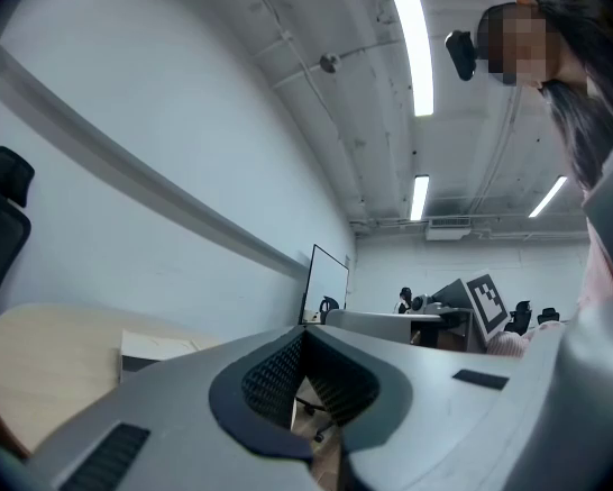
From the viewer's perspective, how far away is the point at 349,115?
5.910 ft

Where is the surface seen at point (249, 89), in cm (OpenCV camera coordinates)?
(-50.6, -138.4, 113.0)

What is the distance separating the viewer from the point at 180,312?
87.9 cm

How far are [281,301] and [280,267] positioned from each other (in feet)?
1.222

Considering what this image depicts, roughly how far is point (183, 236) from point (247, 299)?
2.415 ft

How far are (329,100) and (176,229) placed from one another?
2.137 metres

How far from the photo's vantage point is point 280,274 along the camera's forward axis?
70.05 inches

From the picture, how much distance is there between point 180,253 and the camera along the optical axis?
35.67 inches

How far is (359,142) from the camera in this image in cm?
212.4

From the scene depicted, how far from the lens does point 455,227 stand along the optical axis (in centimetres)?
275.9

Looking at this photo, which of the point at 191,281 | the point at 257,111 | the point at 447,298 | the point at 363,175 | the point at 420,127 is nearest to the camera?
the point at 447,298

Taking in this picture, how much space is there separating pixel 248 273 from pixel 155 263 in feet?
2.428

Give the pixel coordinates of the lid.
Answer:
[157, 347]

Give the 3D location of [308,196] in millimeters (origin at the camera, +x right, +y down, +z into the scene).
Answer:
(21, -613, 2044)

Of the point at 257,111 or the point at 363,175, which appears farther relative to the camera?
the point at 363,175

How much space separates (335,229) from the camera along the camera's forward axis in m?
2.816

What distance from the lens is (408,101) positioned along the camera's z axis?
143.3cm

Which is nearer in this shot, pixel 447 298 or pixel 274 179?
pixel 447 298
